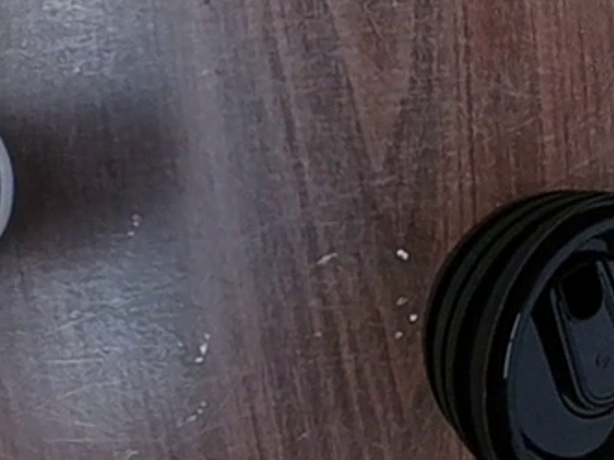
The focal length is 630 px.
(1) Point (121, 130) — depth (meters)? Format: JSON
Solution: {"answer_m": 0.208}
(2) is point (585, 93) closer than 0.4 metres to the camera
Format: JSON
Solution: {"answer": true}
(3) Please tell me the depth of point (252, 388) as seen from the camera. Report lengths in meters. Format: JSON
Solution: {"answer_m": 0.214}
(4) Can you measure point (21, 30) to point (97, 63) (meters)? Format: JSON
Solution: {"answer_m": 0.036}
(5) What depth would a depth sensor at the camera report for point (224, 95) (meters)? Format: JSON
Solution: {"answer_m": 0.203}
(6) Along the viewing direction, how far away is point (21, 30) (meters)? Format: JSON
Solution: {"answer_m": 0.207}
